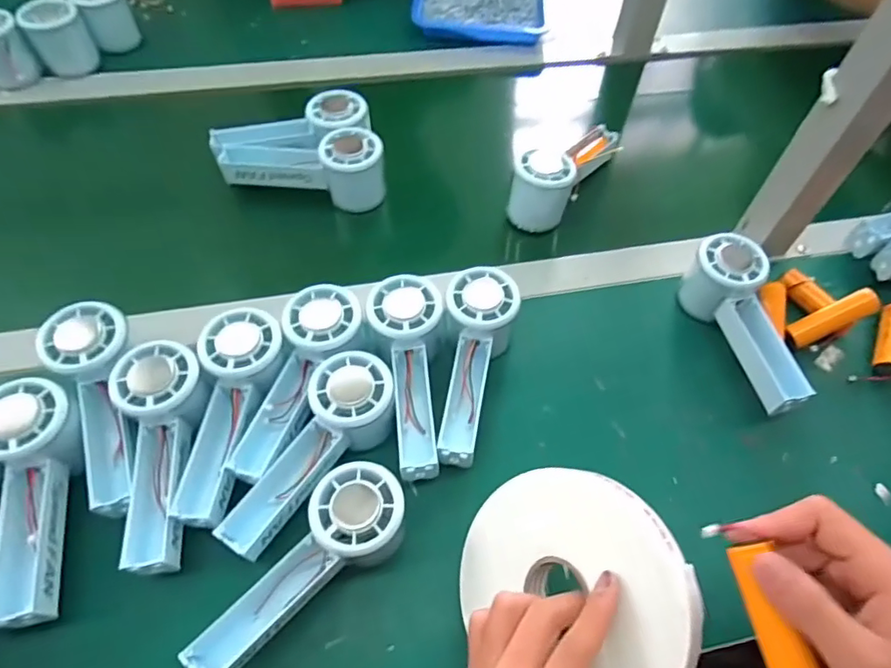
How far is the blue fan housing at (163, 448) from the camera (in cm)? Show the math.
Edge pixels: (159, 340), (159, 574)
True span ≈ 15.7 cm
Span in pixels = 574 − 340 = 234 px
Focal length ≈ 540 px
Distance from the camera = focal length × true span ÷ span in pixels = 540 × 15.7 ÷ 234 = 36.2 cm
